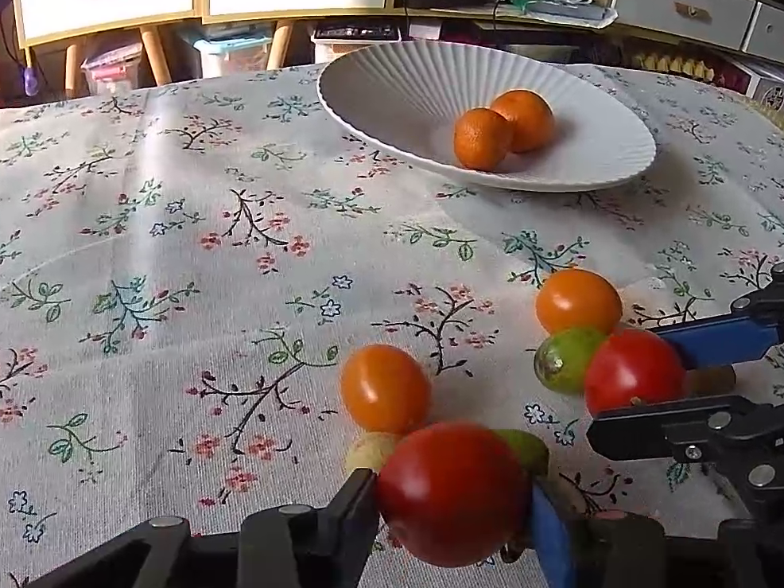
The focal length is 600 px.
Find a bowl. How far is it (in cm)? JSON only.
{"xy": [390, 99], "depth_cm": 35.7}
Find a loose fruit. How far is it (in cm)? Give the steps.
Location: (384, 386)
Opposite edges: (339, 383), (431, 396)
Span in pixels = √((431 - 339)² + (396 - 383)²) = 93 px
Real span ≈ 3.2 cm
Distance = focal length · real span / span in pixels = 600 · 3.2 / 93 = 20.6 cm
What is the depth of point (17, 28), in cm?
78.0
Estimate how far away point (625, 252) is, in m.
0.303
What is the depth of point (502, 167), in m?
0.347
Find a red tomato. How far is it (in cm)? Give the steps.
Location: (453, 493)
Opposite edges: (392, 533), (515, 450)
Span in pixels = √((515 - 392)² + (533 - 450)²) = 148 px
Real span ≈ 3.7 cm
Distance = focal length · real span / span in pixels = 600 · 3.7 / 148 = 15.0 cm
